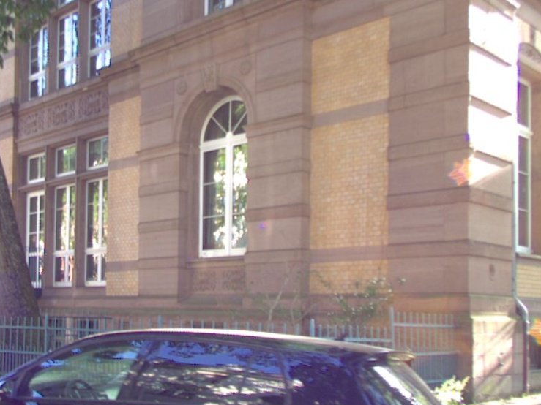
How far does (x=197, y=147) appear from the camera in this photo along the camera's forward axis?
1476 cm

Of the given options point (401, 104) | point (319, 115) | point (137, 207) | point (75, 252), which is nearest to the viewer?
point (401, 104)

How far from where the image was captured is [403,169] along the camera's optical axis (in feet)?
39.1

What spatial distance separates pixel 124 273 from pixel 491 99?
771 centimetres

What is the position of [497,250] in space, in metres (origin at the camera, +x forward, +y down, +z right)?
(11.71, 0.72, 3.20)

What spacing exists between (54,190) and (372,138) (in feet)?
29.4

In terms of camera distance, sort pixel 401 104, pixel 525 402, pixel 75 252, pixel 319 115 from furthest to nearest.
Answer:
pixel 75 252 → pixel 319 115 → pixel 401 104 → pixel 525 402

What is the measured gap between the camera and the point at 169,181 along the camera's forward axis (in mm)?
14565

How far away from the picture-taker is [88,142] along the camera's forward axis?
56.8 ft

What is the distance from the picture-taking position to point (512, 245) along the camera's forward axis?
12.2 m

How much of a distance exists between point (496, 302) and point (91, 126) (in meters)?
9.70

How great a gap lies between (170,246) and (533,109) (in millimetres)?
6762

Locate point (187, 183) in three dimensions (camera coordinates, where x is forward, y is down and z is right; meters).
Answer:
(14.57, -0.39, -1.64)

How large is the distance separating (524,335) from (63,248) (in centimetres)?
1041

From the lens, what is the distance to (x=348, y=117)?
12597mm

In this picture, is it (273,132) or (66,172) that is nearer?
(273,132)

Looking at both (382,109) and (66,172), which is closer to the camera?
(382,109)

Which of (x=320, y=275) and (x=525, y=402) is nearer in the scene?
(x=525, y=402)

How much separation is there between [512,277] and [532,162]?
2.83m

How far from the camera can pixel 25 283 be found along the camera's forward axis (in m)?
11.3

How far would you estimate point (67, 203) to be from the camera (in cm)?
1761

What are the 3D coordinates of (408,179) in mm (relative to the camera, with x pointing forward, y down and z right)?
(11827, -303, 1973)

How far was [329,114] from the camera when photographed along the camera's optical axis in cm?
1286
